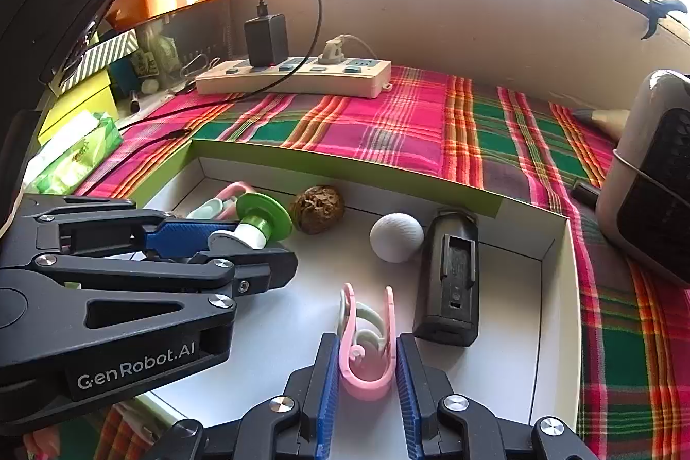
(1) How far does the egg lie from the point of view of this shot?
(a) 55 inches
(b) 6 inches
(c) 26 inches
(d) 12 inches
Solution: b
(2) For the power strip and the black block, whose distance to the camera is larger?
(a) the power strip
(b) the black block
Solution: a
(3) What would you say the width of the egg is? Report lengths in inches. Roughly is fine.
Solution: 1 inch
